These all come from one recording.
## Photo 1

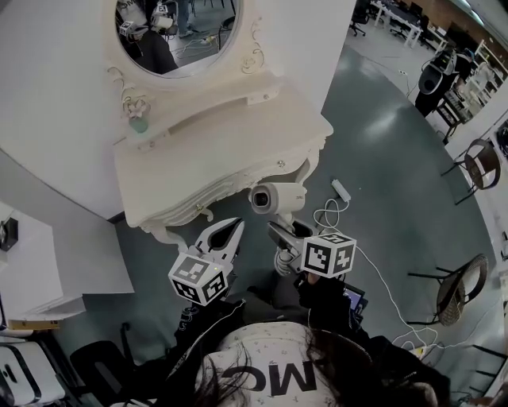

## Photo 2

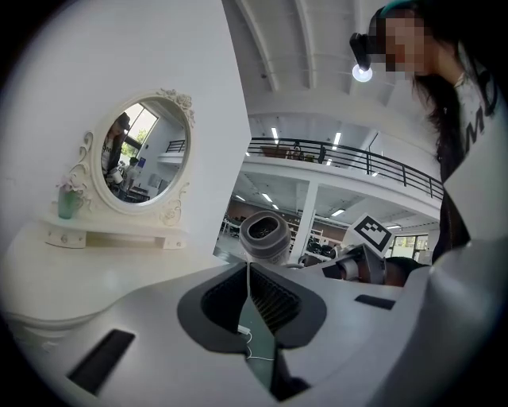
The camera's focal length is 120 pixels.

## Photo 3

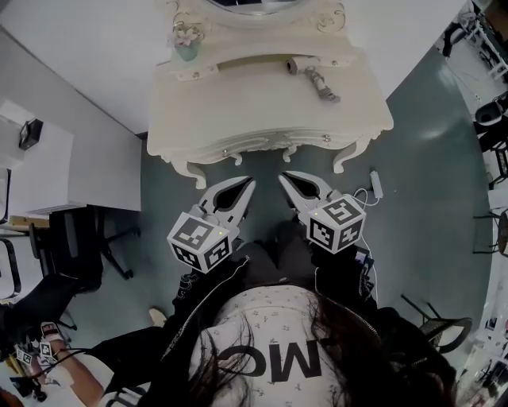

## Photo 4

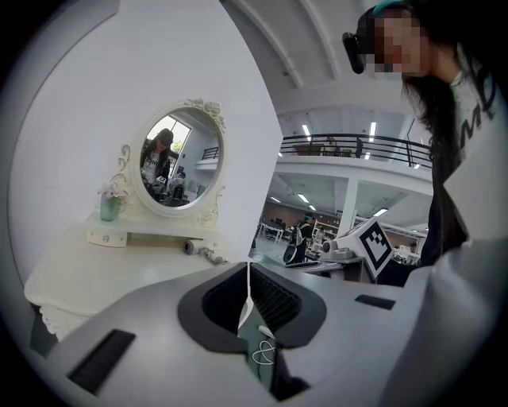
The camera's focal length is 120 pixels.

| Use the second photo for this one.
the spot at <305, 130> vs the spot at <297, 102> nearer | The spot at <297, 102>. |
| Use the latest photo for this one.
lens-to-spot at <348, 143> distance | 265 centimetres. |
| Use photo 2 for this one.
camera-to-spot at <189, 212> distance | 81 centimetres. |
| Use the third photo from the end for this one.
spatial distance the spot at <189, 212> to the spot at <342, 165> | 442 centimetres. |
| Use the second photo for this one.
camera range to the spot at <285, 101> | 352 centimetres. |
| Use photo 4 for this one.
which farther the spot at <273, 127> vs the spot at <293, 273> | The spot at <273, 127>. |
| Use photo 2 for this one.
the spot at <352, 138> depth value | 332 centimetres. |
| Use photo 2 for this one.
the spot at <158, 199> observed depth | 58 centimetres. |
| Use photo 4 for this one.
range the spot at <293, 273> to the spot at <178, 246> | 67 centimetres. |
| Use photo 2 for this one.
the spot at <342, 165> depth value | 331 centimetres. |
